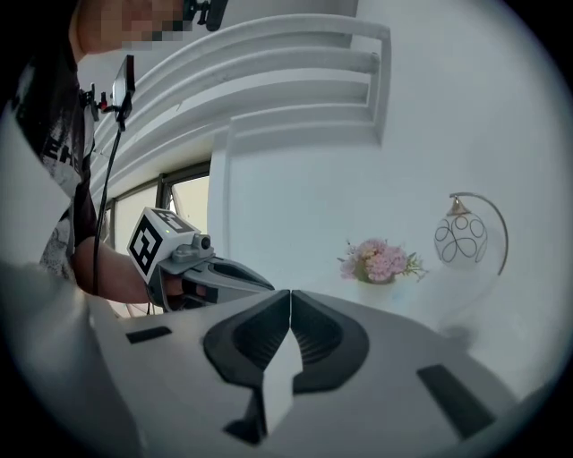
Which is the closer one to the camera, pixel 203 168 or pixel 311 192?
pixel 311 192

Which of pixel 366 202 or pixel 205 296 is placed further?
pixel 366 202

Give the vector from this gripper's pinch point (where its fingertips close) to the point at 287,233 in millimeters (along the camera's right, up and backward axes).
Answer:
(1, 15, -580)

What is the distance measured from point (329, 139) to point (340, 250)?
2.066 feet

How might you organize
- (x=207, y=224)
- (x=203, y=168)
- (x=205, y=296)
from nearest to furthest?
(x=205, y=296) → (x=207, y=224) → (x=203, y=168)

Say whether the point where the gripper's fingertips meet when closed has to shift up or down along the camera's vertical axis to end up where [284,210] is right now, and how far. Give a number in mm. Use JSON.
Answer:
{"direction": "up", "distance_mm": 136}

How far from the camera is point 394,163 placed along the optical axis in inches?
21.55

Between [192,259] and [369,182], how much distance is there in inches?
31.50

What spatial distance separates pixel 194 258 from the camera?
162mm

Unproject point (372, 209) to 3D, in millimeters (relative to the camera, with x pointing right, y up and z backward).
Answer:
(440, 88, -641)

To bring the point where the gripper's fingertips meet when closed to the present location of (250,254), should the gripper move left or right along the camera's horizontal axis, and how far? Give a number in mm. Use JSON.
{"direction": "left", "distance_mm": 202}

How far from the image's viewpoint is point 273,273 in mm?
685

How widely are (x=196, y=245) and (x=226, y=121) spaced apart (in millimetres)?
963

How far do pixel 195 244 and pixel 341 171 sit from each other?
0.725 m

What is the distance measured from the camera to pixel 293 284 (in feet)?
2.202

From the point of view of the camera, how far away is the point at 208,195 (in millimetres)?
712

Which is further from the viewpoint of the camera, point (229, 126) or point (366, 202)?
point (229, 126)

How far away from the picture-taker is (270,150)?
28.31 inches

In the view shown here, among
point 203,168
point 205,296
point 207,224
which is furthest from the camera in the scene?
point 203,168

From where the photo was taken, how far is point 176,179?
41.78 inches

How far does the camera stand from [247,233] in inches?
28.01

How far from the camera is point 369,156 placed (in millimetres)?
653

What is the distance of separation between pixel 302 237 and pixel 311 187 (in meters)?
0.264

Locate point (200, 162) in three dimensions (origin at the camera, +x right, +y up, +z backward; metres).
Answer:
(-0.796, 0.582, -1.031)

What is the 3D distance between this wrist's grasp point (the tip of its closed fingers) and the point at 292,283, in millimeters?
615

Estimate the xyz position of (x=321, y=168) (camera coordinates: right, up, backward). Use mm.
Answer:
(176, 311, -682)

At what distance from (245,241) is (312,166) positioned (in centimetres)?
54.5
